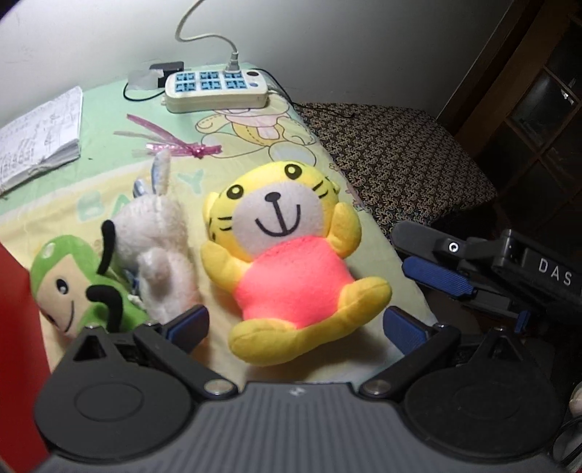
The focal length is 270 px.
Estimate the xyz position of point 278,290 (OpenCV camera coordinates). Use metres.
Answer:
(-0.016, 0.035, 0.192)

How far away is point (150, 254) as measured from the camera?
0.513ft

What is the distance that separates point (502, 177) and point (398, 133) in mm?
646

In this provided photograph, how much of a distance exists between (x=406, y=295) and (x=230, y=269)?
0.659ft

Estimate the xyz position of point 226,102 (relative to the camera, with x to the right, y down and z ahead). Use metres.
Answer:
(-0.114, -0.217, 0.373)

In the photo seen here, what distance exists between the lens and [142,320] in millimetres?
163

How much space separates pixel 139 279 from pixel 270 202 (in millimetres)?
115

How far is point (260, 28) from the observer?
433 millimetres

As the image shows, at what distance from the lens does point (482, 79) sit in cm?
77.9

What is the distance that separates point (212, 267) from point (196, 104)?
0.942 feet

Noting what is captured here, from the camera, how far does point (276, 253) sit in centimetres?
20.3

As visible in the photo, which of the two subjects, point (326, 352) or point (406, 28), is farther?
point (406, 28)

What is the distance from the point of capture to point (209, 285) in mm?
240

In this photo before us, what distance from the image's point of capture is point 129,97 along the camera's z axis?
348 millimetres

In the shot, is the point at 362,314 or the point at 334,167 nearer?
the point at 362,314

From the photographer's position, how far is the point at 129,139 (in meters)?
0.305

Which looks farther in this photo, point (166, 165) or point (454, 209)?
point (454, 209)

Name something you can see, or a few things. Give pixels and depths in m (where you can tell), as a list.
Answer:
- pink ribbon [182,145]: 0.320 m
- white plush [160,247]: 0.179 m
- open notebook [40,134]
- yellow tiger plush [287,254]: 0.202 m
- green plush [69,287]: 0.137 m
- dark patterned cushion [393,156]: 0.666 m
